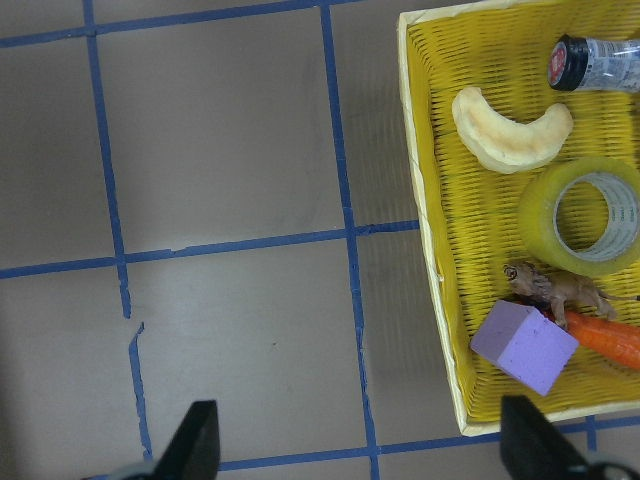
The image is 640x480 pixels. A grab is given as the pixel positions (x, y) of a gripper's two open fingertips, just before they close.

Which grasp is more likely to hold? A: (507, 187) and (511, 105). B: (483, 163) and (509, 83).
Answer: A

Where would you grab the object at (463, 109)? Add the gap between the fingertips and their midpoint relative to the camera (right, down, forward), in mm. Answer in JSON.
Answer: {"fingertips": [[498, 184], [512, 110]], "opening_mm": 73, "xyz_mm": [181, -92, 456]}

